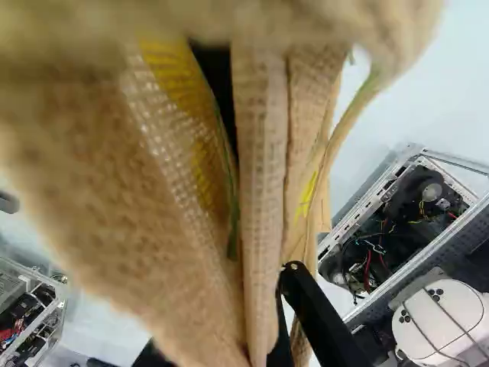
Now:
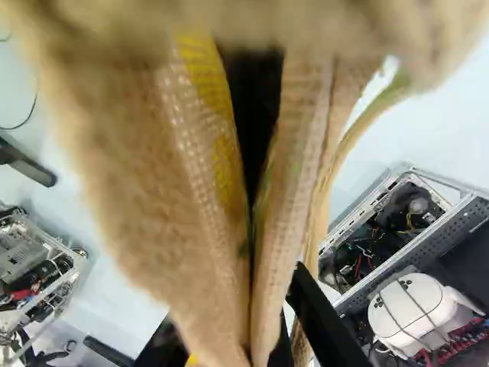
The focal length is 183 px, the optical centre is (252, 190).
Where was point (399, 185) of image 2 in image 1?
[408, 170]
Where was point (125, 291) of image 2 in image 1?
[120, 312]
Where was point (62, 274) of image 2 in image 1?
[45, 306]
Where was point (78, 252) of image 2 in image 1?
[59, 279]
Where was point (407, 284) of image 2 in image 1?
[438, 295]
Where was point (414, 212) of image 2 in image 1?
[427, 200]
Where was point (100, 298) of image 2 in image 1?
[95, 321]
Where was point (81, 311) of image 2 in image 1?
[78, 335]
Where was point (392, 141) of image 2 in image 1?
[396, 120]
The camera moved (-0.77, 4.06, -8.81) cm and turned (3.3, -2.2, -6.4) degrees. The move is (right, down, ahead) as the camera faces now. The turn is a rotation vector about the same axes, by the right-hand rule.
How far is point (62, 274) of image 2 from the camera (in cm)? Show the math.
Match in image 1: (45, 306)
Lens distortion: too large to triangulate
Estimated depth ≈ 78.0 cm
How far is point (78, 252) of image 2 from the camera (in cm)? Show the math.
Match in image 1: (59, 279)
Lens distortion: too large to triangulate
Estimated depth ≈ 90.8 cm
